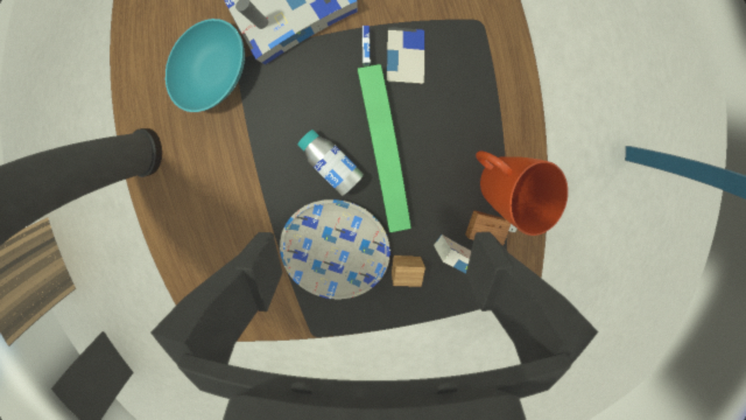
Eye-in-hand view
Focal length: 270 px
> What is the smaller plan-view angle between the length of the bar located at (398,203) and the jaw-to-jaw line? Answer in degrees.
79
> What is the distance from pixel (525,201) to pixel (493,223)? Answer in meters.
0.06
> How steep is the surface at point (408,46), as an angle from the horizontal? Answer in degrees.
0
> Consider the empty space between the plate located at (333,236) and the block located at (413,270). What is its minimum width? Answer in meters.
0.01
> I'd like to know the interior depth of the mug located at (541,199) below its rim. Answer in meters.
0.11
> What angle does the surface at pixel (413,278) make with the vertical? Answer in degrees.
90
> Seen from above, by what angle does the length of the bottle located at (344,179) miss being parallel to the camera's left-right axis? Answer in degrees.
47
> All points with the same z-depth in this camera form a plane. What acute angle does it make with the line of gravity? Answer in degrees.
73
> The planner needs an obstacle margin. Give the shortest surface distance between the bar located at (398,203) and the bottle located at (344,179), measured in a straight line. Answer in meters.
0.02
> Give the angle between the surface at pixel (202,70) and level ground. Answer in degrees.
2
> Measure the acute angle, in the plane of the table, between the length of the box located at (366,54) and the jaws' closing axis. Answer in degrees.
89
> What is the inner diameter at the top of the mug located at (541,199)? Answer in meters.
0.09
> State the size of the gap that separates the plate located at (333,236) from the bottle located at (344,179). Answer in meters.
0.01
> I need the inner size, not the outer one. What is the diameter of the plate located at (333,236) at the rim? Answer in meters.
0.17
